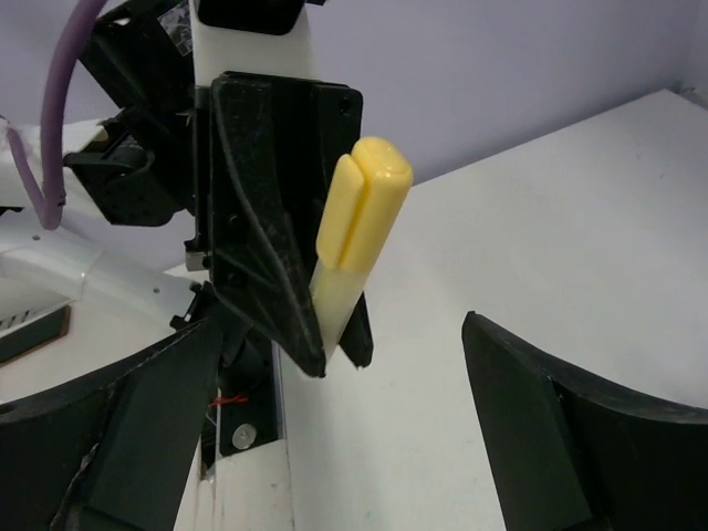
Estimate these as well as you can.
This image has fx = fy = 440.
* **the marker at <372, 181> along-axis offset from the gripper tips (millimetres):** 15
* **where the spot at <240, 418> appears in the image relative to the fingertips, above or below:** below
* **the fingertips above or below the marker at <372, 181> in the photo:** below
